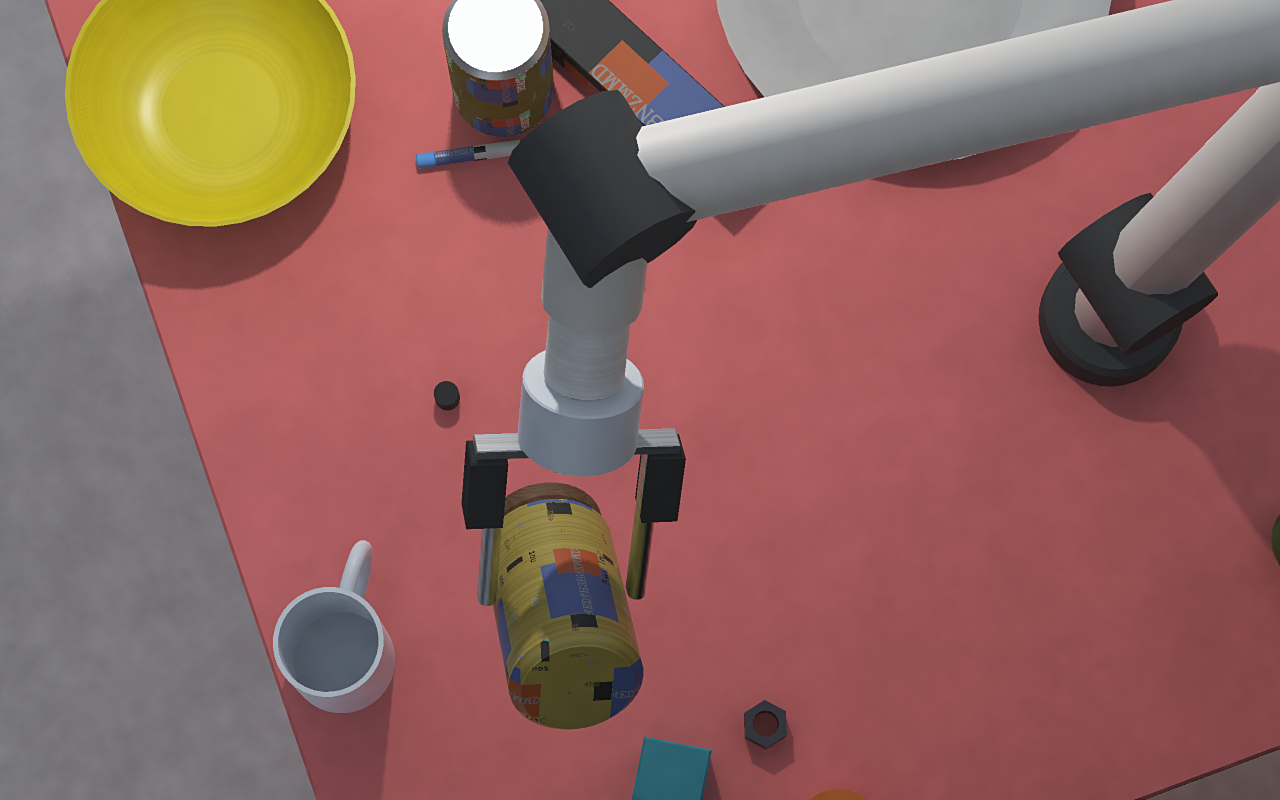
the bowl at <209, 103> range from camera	1.87 m
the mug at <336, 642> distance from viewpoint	1.79 m
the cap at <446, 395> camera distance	1.81 m
